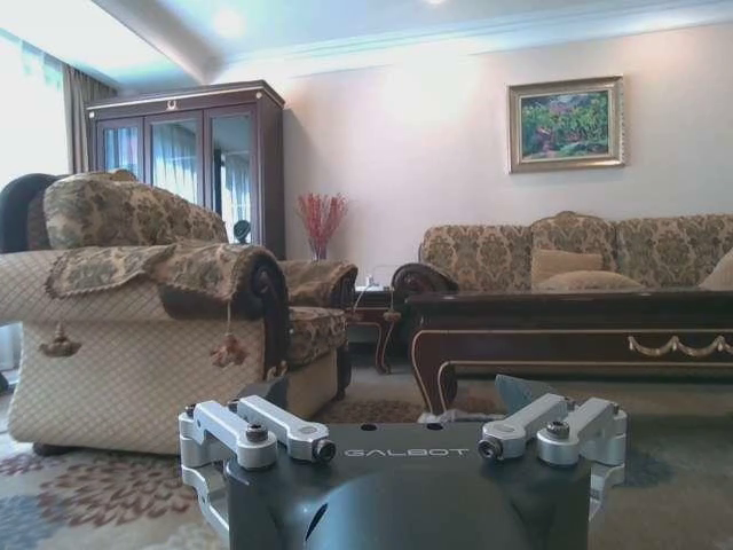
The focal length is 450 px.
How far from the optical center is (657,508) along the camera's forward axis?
1.081m

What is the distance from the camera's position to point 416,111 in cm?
350.4

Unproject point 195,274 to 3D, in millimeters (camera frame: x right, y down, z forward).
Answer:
(-452, -18, 1180)

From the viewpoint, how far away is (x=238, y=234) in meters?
3.385

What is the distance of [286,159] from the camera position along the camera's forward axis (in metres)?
3.708

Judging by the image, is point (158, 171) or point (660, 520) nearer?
point (660, 520)

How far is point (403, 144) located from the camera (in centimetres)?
352.2

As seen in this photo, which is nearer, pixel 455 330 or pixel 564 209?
pixel 455 330

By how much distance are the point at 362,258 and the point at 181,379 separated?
2.297 meters

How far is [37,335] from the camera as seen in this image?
1471 millimetres

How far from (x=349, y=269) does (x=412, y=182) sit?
5.224 feet

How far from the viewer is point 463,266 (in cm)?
309.3

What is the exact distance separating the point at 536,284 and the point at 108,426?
7.699 ft

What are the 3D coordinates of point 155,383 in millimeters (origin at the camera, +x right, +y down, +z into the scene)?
(-650, 311, 1373)

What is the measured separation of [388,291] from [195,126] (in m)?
2.020

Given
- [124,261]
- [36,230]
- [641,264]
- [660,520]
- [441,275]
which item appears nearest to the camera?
[660,520]

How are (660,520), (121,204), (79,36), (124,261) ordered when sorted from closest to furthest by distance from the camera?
(660,520), (124,261), (121,204), (79,36)

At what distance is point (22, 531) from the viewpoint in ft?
3.382

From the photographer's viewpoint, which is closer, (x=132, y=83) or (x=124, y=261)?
(x=124, y=261)

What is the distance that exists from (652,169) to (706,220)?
545 millimetres

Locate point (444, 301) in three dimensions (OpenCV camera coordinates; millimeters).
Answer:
(222, 60, 1318)

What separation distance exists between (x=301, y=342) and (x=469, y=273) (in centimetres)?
181.6

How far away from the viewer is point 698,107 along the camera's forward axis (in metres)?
3.110
